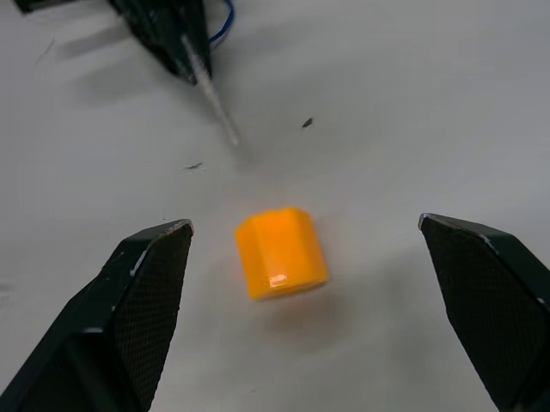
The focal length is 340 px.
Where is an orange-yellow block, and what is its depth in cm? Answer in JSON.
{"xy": [280, 251], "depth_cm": 11.9}
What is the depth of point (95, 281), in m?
0.063
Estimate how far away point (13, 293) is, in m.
0.135
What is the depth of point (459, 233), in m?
0.081
